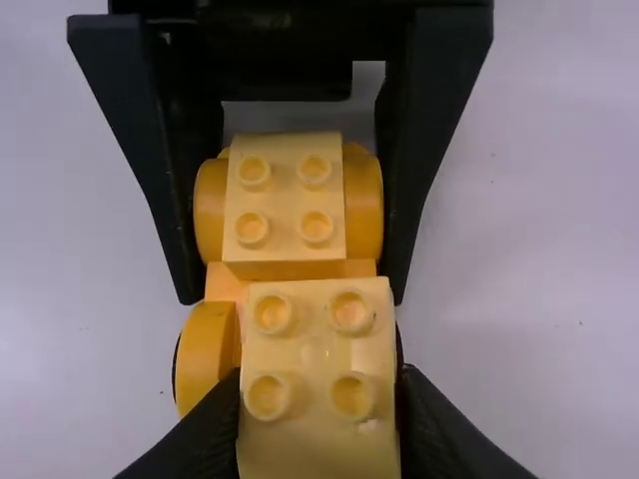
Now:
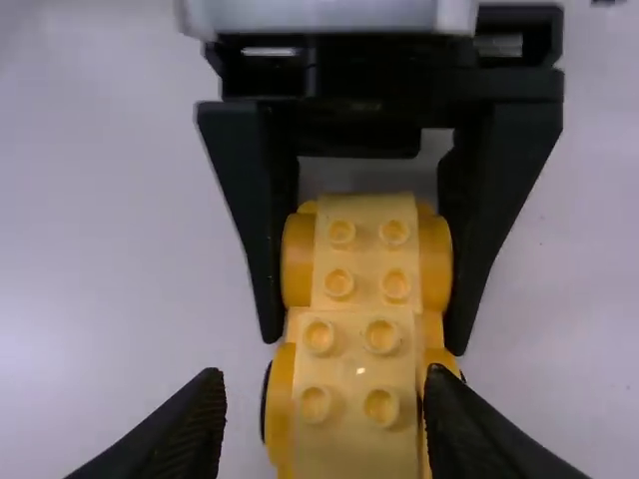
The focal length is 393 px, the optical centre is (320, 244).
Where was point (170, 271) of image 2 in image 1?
[95, 238]
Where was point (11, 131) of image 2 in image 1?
out of view
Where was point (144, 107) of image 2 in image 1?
[56, 54]
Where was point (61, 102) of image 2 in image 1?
out of view
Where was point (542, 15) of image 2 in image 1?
moved
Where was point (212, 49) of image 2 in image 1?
moved
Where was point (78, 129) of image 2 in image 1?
out of view
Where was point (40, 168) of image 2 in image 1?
out of view
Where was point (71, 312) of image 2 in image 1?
out of view
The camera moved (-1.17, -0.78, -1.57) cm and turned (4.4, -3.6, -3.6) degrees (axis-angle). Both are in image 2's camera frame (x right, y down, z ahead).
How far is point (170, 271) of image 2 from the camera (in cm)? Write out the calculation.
Same point in image 1: (95, 238)
Lens distortion: small
Without the rotation = (95, 238) rotated by (-4.4, 3.6, 3.6) degrees = (126, 255)
Disparity in x = 126 - 170 = -44 px
Pixels from centre = 126 - 320 = -194 px
Depth = (focal length · move right - pixels from centre · move ahead) / disparity = (393 · (-1.17) - (-194) · (-1.57)) / (-44) = (-459.81 - 304.58) / (-44) = -764.39 / (-44) = 17.4 cm
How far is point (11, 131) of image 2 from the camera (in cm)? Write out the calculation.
Same point in image 1: out of view, so can't triangulate
Estimated depth ≈ 21.8 cm
